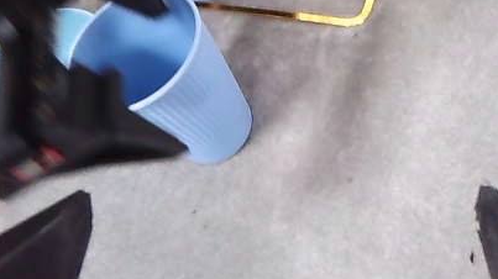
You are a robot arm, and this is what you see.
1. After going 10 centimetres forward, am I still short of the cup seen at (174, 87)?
Yep.
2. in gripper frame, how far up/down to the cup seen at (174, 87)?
The gripper's vertical error to the cup seen at (174, 87), expressed in its own frame, is 3.7 centimetres down.
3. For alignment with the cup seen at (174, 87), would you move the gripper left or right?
The lateral correction needed for the cup seen at (174, 87) is to the left.
